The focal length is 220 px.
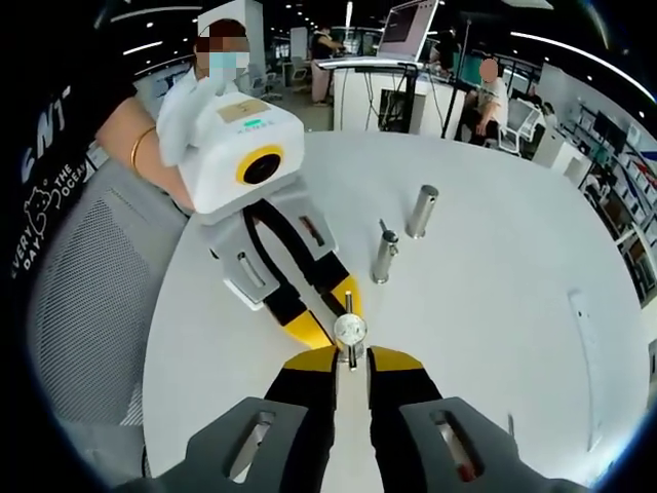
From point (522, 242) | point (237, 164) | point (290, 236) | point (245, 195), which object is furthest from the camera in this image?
point (522, 242)

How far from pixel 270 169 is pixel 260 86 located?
15.091 ft

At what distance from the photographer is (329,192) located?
0.298 metres

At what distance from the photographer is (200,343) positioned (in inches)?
6.50

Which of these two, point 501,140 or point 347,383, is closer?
point 347,383

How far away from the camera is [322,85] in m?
2.725

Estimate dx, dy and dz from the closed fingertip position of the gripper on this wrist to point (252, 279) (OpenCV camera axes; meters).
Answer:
(-0.061, -0.043, 0.003)

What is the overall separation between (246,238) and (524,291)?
1.006 feet

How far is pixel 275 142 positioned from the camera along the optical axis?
0.090m

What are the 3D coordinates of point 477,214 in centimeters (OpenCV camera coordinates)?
(20.6, -5.6, 28.2)

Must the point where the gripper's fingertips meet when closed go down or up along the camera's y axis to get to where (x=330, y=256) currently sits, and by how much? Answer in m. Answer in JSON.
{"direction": "up", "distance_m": 0.058}

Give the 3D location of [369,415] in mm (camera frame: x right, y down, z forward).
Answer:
(21, 131, 137)

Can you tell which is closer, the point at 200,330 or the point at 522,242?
the point at 200,330

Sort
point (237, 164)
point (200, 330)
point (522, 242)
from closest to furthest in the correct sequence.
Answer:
1. point (237, 164)
2. point (200, 330)
3. point (522, 242)

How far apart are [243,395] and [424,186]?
0.263 m

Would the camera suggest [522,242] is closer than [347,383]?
No

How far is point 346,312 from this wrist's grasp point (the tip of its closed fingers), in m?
0.030

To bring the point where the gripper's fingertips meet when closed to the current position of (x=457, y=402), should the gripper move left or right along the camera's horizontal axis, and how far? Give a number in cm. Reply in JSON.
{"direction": "right", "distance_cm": 3.2}

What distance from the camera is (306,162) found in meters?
0.350

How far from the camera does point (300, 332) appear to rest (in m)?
0.132

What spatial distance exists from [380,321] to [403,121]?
0.767 m

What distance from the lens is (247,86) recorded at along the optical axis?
2.804 meters

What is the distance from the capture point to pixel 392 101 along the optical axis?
1.998 m

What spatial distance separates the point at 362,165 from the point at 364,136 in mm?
136

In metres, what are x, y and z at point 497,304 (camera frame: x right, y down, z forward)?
(0.174, 0.060, 0.193)

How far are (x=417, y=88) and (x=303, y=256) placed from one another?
201.1 centimetres

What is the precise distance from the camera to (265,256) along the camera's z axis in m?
0.138
